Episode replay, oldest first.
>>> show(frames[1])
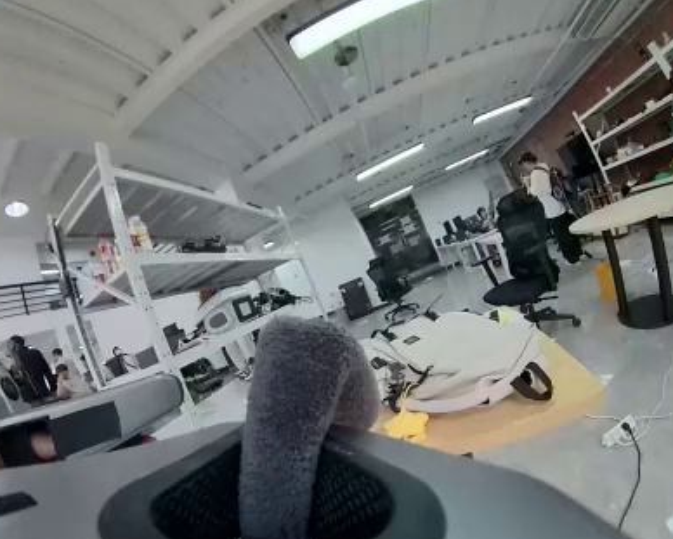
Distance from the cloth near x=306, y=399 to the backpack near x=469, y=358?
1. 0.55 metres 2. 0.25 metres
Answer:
1. 0.55 metres
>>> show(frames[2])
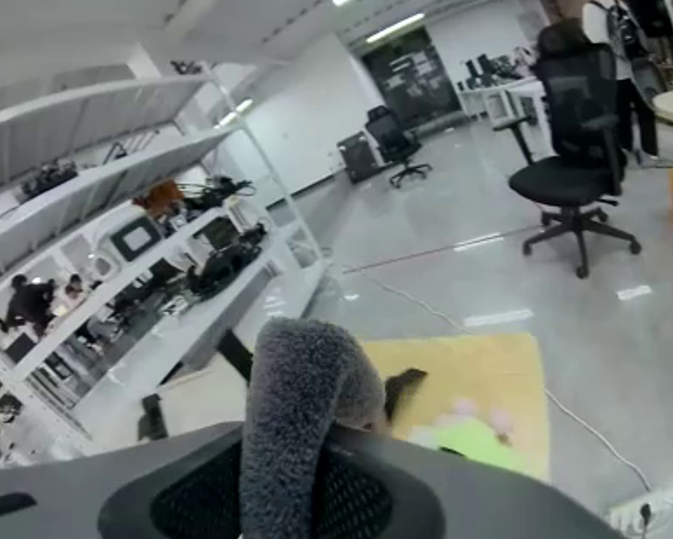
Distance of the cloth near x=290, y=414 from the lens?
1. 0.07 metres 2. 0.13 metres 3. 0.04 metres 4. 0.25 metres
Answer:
1. 0.07 metres
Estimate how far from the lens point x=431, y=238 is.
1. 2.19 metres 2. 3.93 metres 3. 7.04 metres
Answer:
1. 2.19 metres
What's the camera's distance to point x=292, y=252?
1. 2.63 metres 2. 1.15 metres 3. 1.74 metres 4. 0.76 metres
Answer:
1. 2.63 metres
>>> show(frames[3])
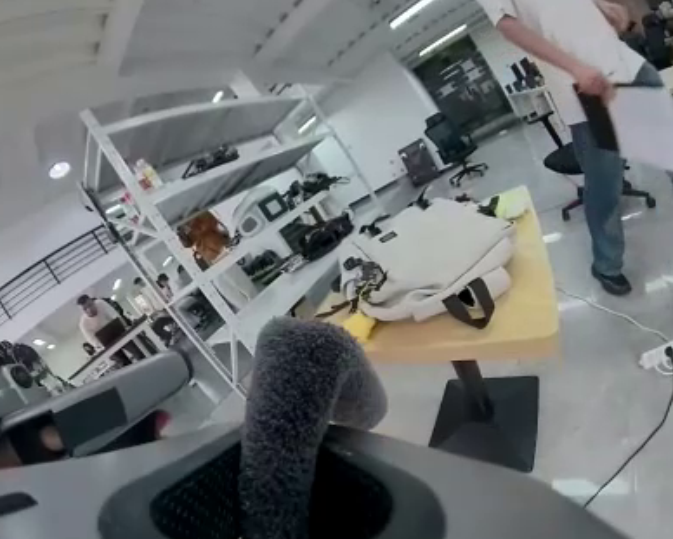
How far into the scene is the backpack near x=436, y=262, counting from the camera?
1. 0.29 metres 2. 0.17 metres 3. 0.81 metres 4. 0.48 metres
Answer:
4. 0.48 metres
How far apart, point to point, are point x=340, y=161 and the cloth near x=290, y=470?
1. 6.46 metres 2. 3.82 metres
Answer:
1. 6.46 metres
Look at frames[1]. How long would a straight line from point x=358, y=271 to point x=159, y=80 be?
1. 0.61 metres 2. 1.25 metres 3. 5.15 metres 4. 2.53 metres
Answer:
3. 5.15 metres
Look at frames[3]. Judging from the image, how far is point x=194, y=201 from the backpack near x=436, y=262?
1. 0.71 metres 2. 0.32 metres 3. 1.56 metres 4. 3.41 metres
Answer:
3. 1.56 metres
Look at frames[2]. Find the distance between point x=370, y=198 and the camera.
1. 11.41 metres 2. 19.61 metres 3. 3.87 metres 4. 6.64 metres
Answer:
3. 3.87 metres
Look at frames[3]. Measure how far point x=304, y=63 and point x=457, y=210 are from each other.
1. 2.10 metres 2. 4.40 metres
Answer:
2. 4.40 metres
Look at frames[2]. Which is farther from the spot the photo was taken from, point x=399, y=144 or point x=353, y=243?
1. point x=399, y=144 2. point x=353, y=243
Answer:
1. point x=399, y=144
